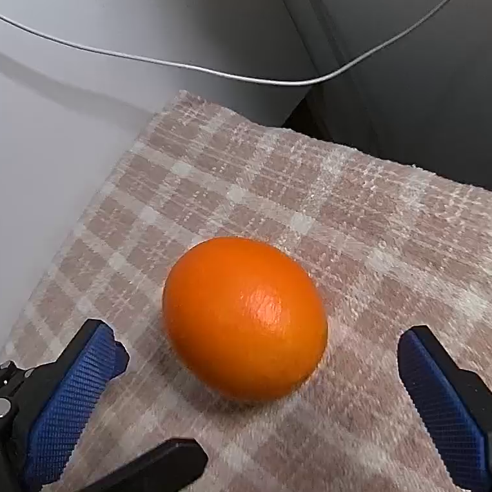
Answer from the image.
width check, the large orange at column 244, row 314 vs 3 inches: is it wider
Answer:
No.
